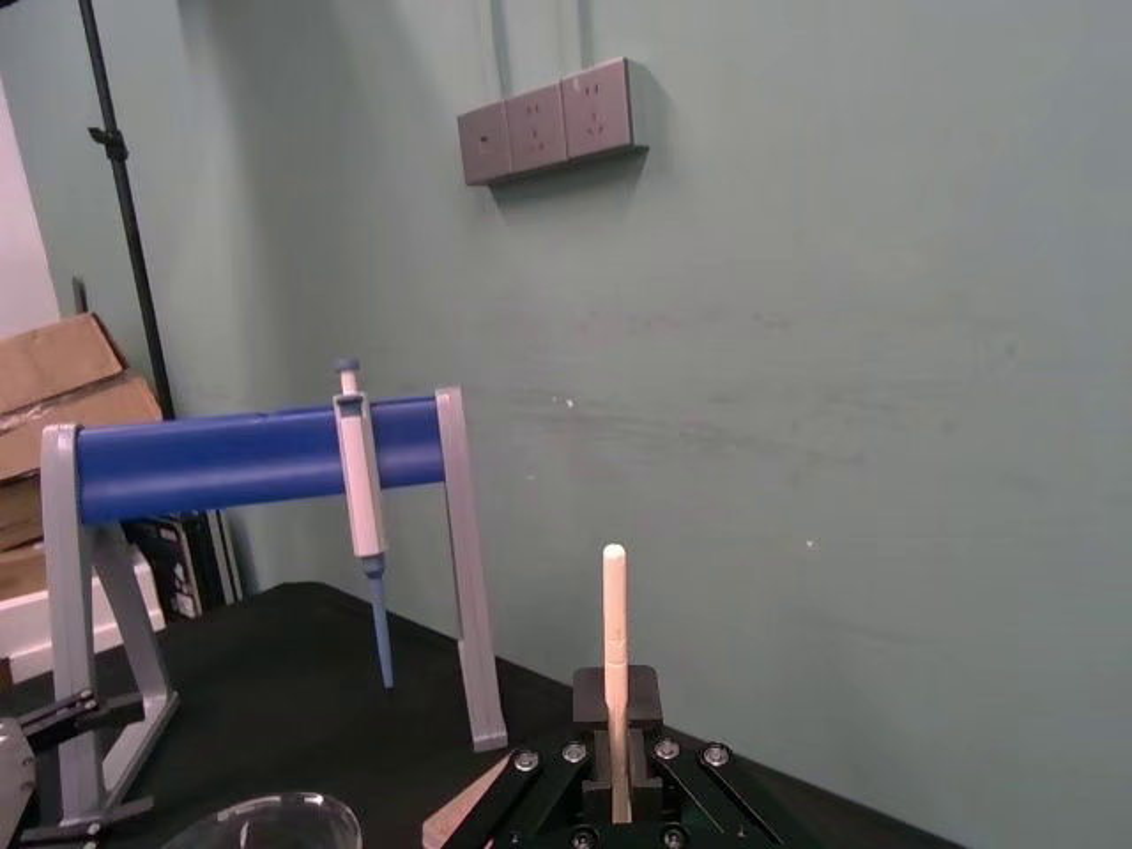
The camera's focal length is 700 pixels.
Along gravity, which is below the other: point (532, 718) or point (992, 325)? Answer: point (532, 718)
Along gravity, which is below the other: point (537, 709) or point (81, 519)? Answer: point (537, 709)
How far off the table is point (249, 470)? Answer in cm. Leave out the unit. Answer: 23.1
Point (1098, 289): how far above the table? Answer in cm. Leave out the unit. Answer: 30.7
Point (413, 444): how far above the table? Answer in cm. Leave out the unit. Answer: 23.4
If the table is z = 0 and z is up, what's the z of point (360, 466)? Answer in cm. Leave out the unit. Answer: 23.0
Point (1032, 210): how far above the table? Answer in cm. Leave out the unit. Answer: 37.3
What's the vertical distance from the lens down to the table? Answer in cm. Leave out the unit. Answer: 35.3
